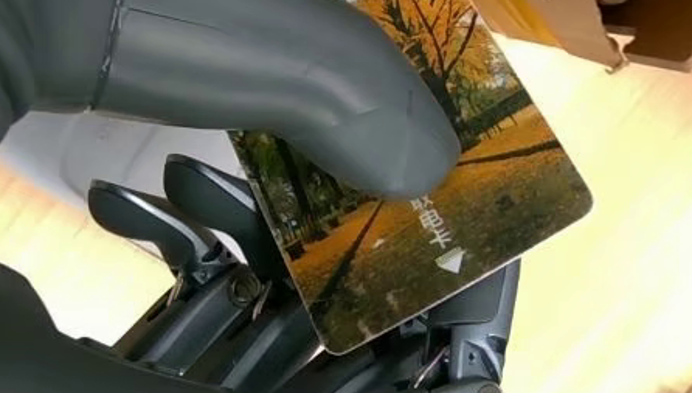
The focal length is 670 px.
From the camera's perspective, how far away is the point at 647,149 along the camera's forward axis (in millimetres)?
295

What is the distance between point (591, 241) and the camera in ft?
0.983

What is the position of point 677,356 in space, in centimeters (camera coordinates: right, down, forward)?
(18.1, 8.7, 33.9)

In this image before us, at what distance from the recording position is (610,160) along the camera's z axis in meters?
0.290

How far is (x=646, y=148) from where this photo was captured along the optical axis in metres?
0.294

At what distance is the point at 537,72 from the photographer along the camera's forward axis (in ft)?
0.881

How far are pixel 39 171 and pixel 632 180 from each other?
0.238 metres

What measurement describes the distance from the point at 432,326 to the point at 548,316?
0.608ft

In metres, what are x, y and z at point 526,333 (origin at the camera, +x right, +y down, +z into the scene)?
(0.085, 0.064, 0.303)

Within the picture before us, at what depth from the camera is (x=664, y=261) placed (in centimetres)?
31.6

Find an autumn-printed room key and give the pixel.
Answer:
(425, 277)

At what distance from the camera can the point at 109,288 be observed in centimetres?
25.1

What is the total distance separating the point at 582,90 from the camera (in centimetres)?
27.7
